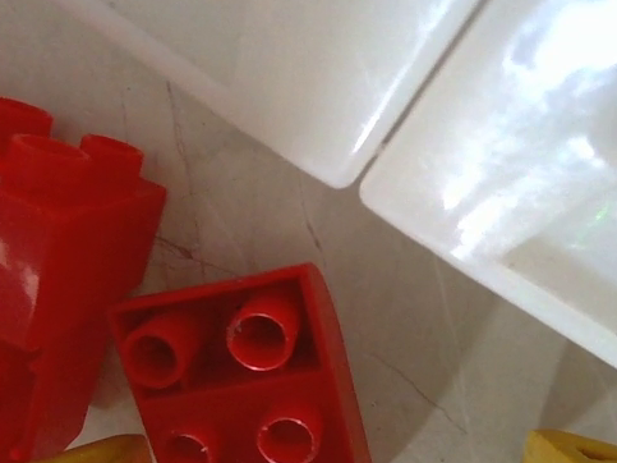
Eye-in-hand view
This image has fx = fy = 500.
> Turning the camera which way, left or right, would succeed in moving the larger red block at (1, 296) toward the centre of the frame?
left
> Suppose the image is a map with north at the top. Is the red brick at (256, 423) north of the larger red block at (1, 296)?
no
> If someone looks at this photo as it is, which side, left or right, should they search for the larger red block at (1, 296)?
left
